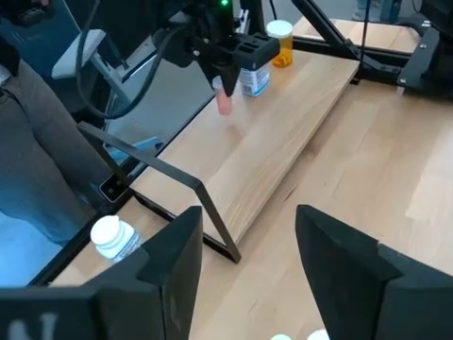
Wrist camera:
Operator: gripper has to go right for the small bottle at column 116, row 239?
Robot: no
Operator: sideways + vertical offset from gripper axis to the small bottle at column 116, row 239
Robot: left by 148 millimeters and down by 164 millimeters
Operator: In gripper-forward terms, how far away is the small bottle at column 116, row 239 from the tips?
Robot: 232 millimeters
